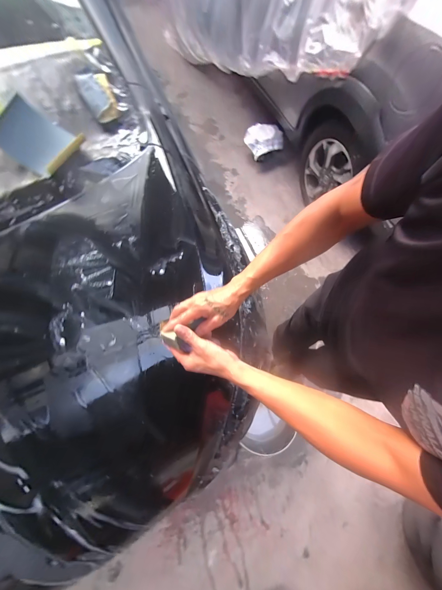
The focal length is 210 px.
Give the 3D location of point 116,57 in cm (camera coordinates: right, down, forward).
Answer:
(-30.3, -68.9, 62.0)

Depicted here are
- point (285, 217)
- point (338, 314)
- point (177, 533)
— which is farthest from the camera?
point (285, 217)

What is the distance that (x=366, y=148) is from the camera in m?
1.03

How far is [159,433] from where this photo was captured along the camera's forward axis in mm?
513

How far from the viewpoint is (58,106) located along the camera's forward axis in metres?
0.58

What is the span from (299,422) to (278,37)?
1793 millimetres

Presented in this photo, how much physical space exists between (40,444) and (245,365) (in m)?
0.48

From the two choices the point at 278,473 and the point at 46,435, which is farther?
the point at 278,473

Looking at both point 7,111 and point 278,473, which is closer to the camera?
point 7,111

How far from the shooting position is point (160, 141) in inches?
25.64

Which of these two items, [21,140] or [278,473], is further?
[278,473]

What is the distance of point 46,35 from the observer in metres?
0.58

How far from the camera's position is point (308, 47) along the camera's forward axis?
101.0 cm

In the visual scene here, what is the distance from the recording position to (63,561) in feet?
1.57

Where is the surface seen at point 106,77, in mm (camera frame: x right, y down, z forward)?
(-328, -623, 612)

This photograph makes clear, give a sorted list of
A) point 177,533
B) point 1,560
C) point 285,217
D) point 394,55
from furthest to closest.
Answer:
point 285,217 > point 177,533 > point 394,55 > point 1,560

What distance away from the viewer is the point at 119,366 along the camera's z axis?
0.50 meters

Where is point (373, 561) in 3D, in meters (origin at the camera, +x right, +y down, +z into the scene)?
(0.772, 1.350, 1.083)

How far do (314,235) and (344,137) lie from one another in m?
1.06

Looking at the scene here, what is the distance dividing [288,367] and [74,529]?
3.355ft

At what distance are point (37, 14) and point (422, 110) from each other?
4.235 feet

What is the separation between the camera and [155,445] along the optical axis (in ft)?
1.66

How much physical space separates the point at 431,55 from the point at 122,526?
5.405ft
